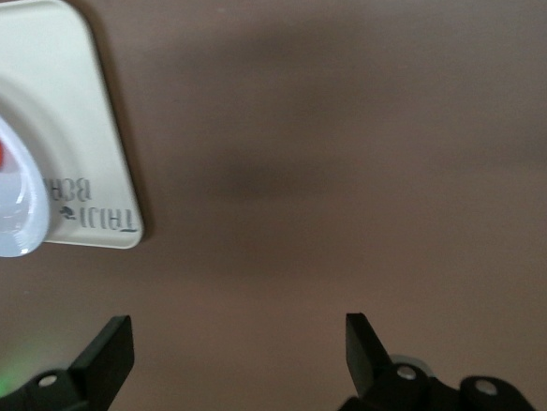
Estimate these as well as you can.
Counting only the direction the gripper points, the tray at (66,73) is ahead of the jaw tips by 209 mm.
The off-center distance of the tray at (66,73) from the gripper centerline is 182 mm left.
